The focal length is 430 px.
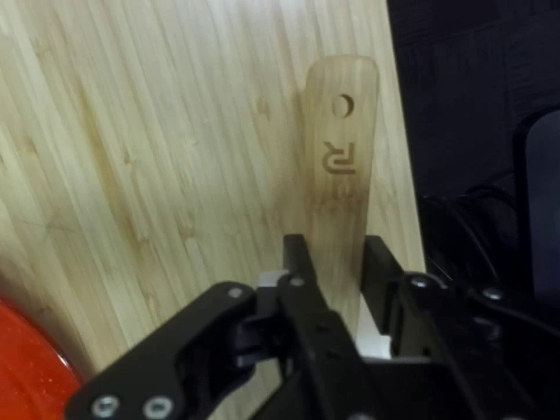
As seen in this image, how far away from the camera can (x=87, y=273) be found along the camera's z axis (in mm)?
200

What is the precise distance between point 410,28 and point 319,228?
98.2cm

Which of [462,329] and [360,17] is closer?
[462,329]

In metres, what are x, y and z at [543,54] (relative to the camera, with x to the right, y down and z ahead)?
(0.614, -0.364, 1.035)

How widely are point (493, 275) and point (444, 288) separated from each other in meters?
0.274

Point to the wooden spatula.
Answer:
(340, 158)

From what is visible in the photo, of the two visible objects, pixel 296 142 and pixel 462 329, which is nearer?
pixel 462 329

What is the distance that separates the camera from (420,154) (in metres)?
1.088

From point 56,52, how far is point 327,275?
0.466 feet

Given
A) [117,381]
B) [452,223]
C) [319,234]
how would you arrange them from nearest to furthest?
[117,381] < [319,234] < [452,223]

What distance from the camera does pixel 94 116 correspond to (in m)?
0.179

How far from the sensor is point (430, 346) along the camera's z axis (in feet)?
0.325

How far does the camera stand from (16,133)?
0.589 feet

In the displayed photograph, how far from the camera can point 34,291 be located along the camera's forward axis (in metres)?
0.201

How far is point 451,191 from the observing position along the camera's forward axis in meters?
1.122

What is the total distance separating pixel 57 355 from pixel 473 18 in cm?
110.1

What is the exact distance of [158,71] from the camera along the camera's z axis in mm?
176

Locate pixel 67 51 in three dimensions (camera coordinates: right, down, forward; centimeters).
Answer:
(-8.7, -6.5, 17.1)
